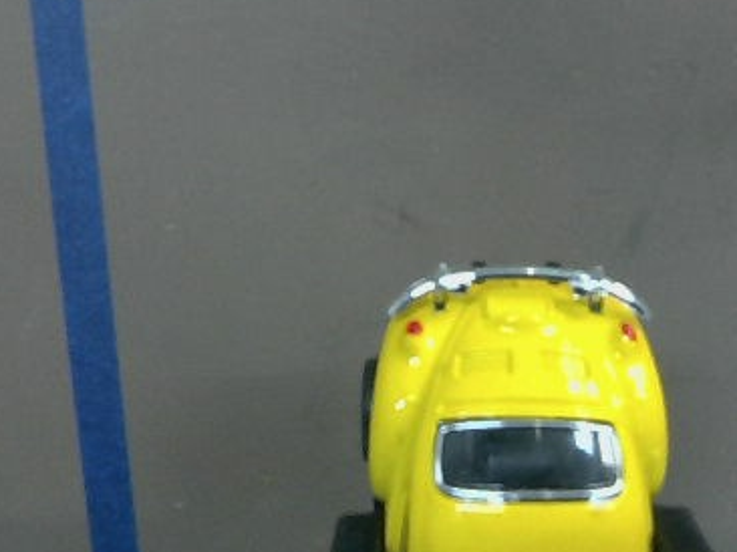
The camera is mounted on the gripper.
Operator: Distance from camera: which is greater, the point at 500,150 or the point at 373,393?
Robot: the point at 500,150
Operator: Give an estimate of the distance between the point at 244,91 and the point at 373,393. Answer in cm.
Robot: 7.4 centimetres
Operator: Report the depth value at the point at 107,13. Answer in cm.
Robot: 18.8 centimetres
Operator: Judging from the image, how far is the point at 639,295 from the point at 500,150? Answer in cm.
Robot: 4.3 centimetres
